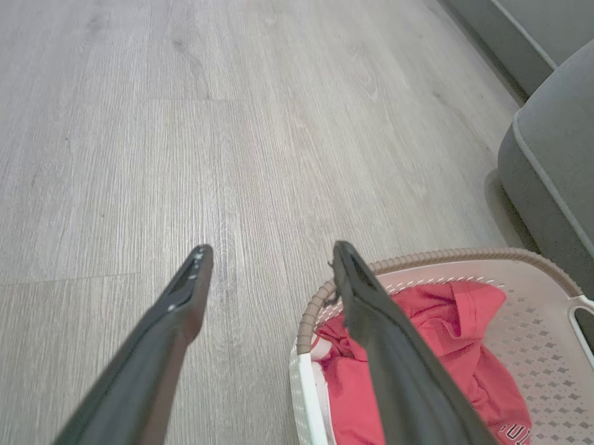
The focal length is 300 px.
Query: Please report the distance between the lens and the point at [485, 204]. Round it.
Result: The point at [485, 204] sits about 21in away.
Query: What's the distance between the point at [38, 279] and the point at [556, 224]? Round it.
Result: Approximately 26in.
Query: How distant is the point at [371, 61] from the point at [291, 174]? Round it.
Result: The distance is about 16in.
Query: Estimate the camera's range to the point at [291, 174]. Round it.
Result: The camera is 19in from the point at [291, 174].
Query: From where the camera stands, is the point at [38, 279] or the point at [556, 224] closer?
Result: The point at [38, 279], by the look of it.
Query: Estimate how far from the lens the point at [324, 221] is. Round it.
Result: Estimated at 18in.
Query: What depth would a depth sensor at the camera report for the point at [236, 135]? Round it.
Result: Approximately 19in.
